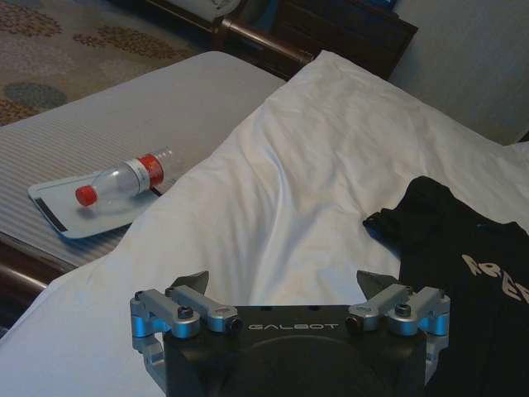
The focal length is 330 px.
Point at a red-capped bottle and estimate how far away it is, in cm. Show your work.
Pixel: (124, 179)
Endpoints: (78, 201), (174, 158)
Size in the image = sqrt((174 - 78)^2 + (201 - 158)^2) = 105 px
Physical size: about 19.8 cm
Distance from the camera = focal length * physical size / size in the image = 330 * 19.8 / 105 = 62.2 cm
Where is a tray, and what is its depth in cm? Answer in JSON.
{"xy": [59, 217], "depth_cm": 50.6}
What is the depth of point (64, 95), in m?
1.67
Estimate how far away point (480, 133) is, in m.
3.31
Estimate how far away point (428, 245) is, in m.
0.51
